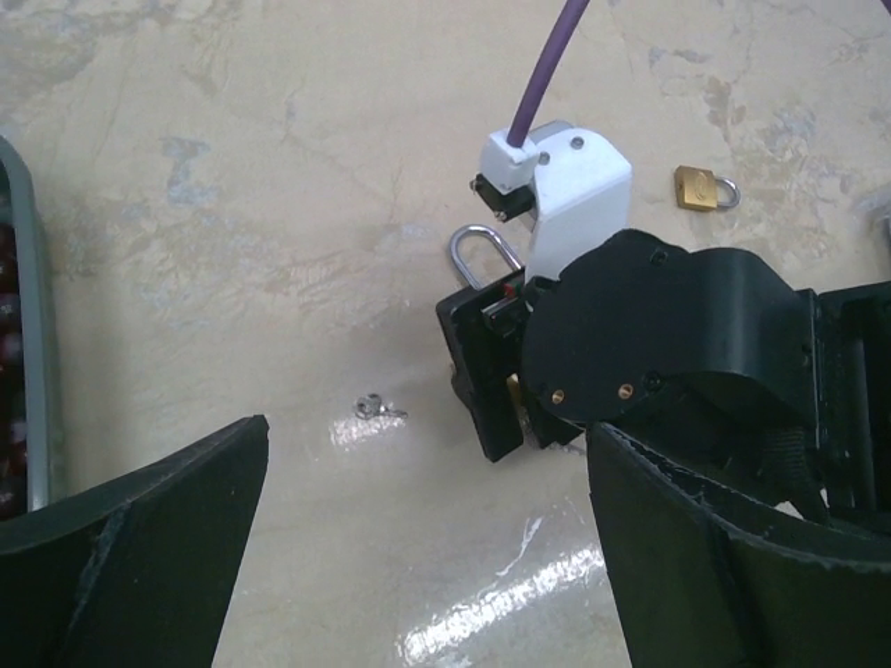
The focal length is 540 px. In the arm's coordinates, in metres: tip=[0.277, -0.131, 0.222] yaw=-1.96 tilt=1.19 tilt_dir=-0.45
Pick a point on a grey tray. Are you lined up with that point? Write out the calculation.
Grey tray: at (45, 420)
Where the gripper would land if it went straight down: (383, 485)
Gap right in the picture ≈ -0.168 m
Gap up in the picture ≈ 0.023 m
Picture right, in the arm's axes = (cos(yaw), sin(yaw)) = (cos(-1.96), sin(-1.96)) = (-0.379, -0.925)
Picture up, in the arm's axes = (-sin(yaw), cos(yaw)) = (0.925, -0.379)
Move = gap right × picture right + gap up × picture up = -0.168 × (-0.379, -0.925) + 0.023 × (0.925, -0.379) = (0.085, 0.147) m
New position = tip + move = (0.277, -0.131) + (0.085, 0.147) = (0.362, 0.016) m
Length of the move = √(0.085² + 0.147²) = 0.170 m
Lined up (within 0.02 m)? 0.170 ≥ 0.02, so no
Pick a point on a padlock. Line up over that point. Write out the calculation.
Padlock: at (694, 184)
Where the gripper would land if it went straight down: (383, 485)
Gap right in the picture ≈ 0.248 m
Gap up in the picture ≈ 0.249 m
Picture right, in the arm's axes = (cos(yaw), sin(yaw)) = (cos(-1.96), sin(-1.96)) = (-0.379, -0.925)
Picture up, in the arm's axes = (-sin(yaw), cos(yaw)) = (0.925, -0.379)
Move = gap right × picture right + gap up × picture up = 0.248 × (-0.379, -0.925) + 0.249 × (0.925, -0.379) = (0.136, -0.324) m
New position = tip + move = (0.277, -0.131) + (0.136, -0.324) = (0.413, -0.455) m
Length of the move = √(0.136² + (-0.324)²) = 0.351 m
Lined up before moving (within 0.02 m)? 0.351 ≥ 0.02, so no
